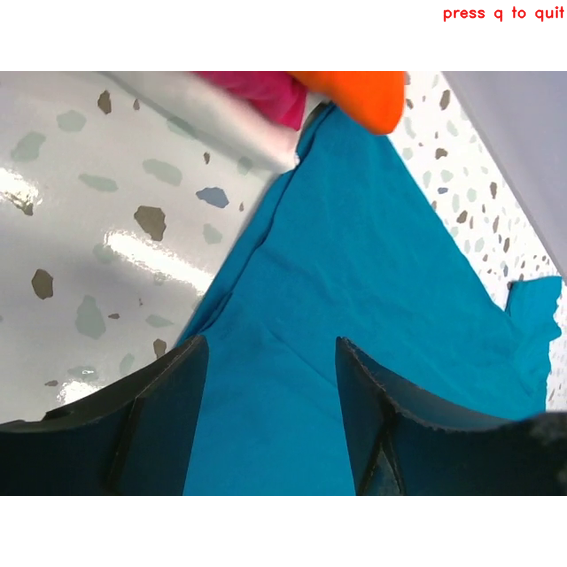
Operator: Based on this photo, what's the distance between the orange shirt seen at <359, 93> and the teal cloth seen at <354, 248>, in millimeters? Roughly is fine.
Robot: 122
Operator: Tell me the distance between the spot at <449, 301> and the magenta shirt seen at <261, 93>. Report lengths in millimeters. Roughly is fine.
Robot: 288
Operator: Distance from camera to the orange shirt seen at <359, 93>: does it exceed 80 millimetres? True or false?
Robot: True.
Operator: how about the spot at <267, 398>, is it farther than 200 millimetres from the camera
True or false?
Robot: True.
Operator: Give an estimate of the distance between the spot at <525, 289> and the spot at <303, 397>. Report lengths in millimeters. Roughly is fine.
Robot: 375
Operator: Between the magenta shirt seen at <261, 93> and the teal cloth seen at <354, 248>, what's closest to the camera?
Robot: magenta shirt
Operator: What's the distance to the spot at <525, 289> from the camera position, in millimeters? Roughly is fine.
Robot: 461
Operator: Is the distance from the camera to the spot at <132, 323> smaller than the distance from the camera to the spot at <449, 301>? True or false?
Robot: True.
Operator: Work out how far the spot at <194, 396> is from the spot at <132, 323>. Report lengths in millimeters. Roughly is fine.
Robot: 80
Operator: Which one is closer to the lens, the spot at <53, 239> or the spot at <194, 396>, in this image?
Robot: spot at <194, 396>
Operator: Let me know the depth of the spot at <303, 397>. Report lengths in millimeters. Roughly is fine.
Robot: 261
